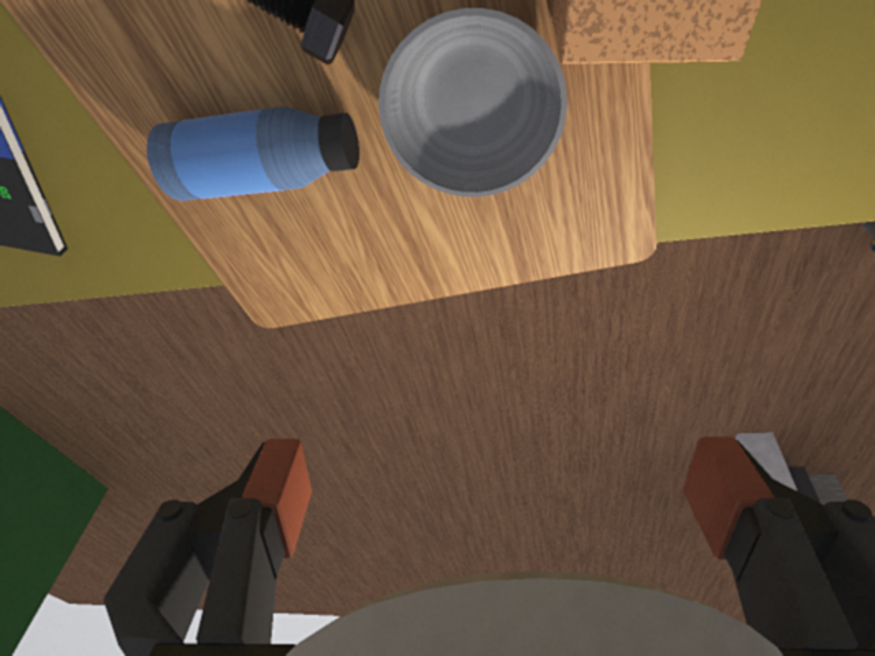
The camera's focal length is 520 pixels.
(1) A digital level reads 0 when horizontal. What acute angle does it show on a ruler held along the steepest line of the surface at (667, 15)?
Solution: 0 degrees
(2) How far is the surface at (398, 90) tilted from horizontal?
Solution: 53 degrees
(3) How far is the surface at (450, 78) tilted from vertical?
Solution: 90 degrees
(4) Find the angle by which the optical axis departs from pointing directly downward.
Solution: 46 degrees
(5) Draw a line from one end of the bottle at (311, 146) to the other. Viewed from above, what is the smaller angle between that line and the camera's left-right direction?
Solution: 10 degrees
